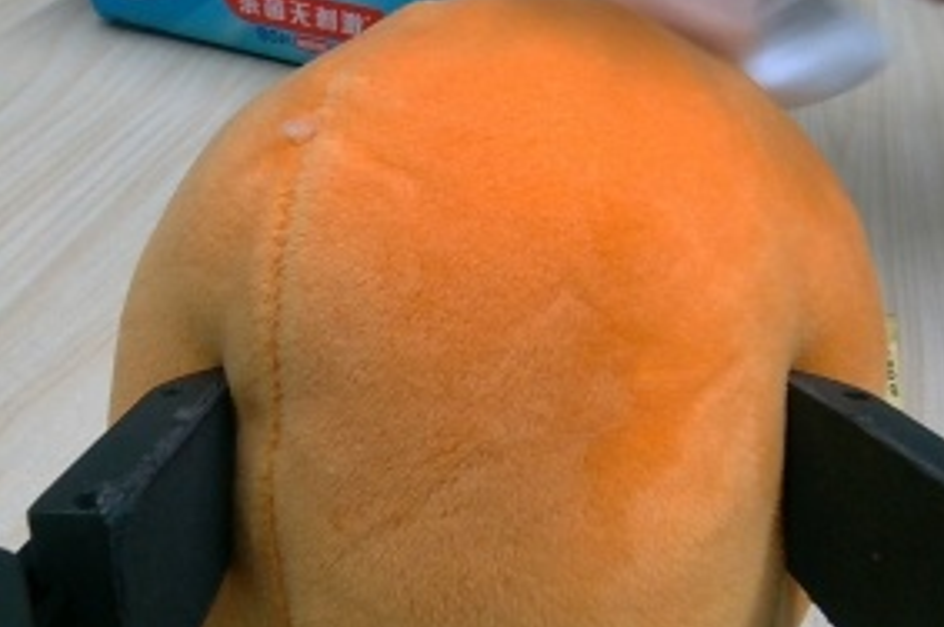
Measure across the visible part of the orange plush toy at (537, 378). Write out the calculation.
Actual span ≈ 10.6 cm
Edge pixels: (115, 378), (885, 378)
Span in the image = 885 − 115 = 770 px
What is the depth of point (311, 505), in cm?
7.5
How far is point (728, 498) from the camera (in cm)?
7.6
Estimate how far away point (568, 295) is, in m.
0.075
